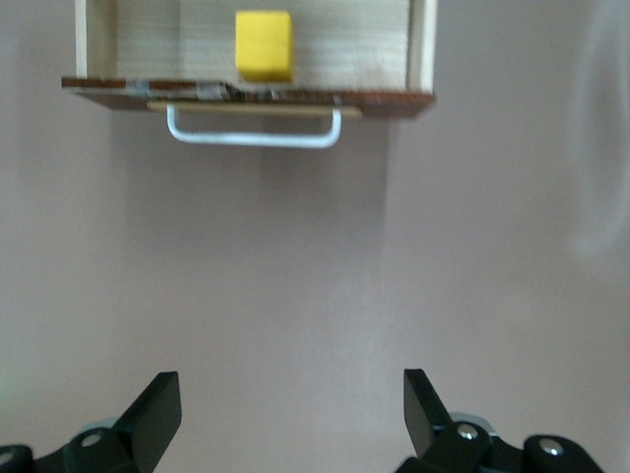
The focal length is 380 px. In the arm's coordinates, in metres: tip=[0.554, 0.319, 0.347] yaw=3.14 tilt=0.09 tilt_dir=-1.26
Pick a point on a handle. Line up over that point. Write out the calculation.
Handle: pixel (254, 138)
Where the gripper would land: (314, 275)
Gap right in the picture: about -0.050 m
Gap up in the picture: about 0.148 m
Picture right, in the arm's axes = (cos(yaw), sin(yaw)) = (cos(3.14), sin(3.14)) = (-1.000, 0.002)
Picture up, in the arm's axes = (-sin(yaw), cos(yaw)) = (-0.002, -1.000)
Move = gap right * picture right + gap up * picture up = -0.050 * (-1.000, 0.002) + 0.148 * (-0.002, -1.000) = (0.050, -0.148) m
Target = tip + move = (0.554, 0.319) + (0.050, -0.148) = (0.604, 0.171) m
Length of the move = sqrt(0.050^2 + (-0.148)^2) = 0.156 m
Lined up to begin with (within 0.02 m)? 0.156 >= 0.02, so no
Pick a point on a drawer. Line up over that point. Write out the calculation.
Drawer: pixel (346, 33)
Where the gripper would land: (314, 275)
Gap right in the picture: about 0.039 m
Gap up in the picture: about 0.259 m
Picture right, in the arm's axes = (cos(yaw), sin(yaw)) = (cos(3.14), sin(3.14)) = (-1.000, 0.002)
Picture up, in the arm's axes = (-sin(yaw), cos(yaw)) = (-0.002, -1.000)
Move = gap right * picture right + gap up * picture up = 0.039 * (-1.000, 0.002) + 0.259 * (-0.002, -1.000) = (-0.040, -0.259) m
Target = tip + move = (0.554, 0.319) + (-0.040, -0.259) = (0.514, 0.060) m
Length of the move = sqrt((-0.040)^2 + (-0.259)^2) = 0.262 m
Lined up to begin with (within 0.02 m)? 0.262 >= 0.02, so no
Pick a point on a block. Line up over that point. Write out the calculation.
Block: pixel (265, 44)
Where the gripper would land: (314, 275)
Gap right in the picture: about -0.035 m
Gap up in the picture: about 0.227 m
Picture right, in the arm's axes = (cos(yaw), sin(yaw)) = (cos(3.14), sin(3.14)) = (-1.000, 0.002)
Picture up, in the arm's axes = (-sin(yaw), cos(yaw)) = (-0.002, -1.000)
Move = gap right * picture right + gap up * picture up = -0.035 * (-1.000, 0.002) + 0.227 * (-0.002, -1.000) = (0.035, -0.227) m
Target = tip + move = (0.554, 0.319) + (0.035, -0.227) = (0.589, 0.092) m
Length of the move = sqrt(0.035^2 + (-0.227)^2) = 0.230 m
Lined up to begin with (within 0.02 m)? 0.230 >= 0.02, so no
